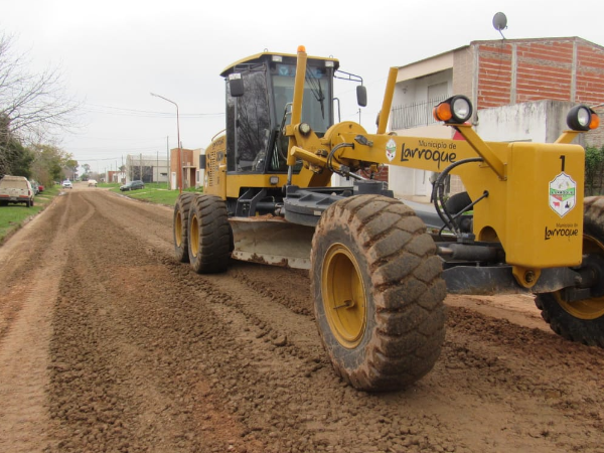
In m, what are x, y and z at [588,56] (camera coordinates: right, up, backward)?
(11.52, 6.82, -22.23)

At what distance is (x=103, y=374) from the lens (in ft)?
14.3

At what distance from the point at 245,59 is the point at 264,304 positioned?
3569mm

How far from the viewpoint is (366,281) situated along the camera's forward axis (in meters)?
3.60

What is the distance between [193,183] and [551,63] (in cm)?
5120

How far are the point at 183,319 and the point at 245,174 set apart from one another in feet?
9.45

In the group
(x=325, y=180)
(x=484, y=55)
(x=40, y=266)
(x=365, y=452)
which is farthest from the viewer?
(x=484, y=55)

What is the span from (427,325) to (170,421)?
5.58 ft

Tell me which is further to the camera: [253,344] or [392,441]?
[253,344]

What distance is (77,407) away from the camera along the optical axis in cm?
379

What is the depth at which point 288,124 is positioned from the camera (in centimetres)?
724

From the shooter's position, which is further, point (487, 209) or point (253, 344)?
point (253, 344)

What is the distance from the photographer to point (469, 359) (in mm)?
4307

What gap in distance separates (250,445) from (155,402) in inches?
37.9

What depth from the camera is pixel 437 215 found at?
543 centimetres

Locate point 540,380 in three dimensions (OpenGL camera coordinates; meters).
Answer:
(1.66, -1.07, -3.85)

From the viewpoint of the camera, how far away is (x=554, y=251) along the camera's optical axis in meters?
3.68

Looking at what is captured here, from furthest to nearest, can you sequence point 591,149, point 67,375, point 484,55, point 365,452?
point 484,55 → point 591,149 → point 67,375 → point 365,452

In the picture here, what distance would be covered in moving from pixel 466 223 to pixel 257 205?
390cm

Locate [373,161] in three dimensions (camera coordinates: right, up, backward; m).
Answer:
(0.71, 0.64, -5.51)

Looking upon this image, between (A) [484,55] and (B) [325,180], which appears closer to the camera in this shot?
(B) [325,180]

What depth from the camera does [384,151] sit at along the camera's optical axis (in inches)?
210

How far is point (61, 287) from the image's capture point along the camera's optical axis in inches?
313
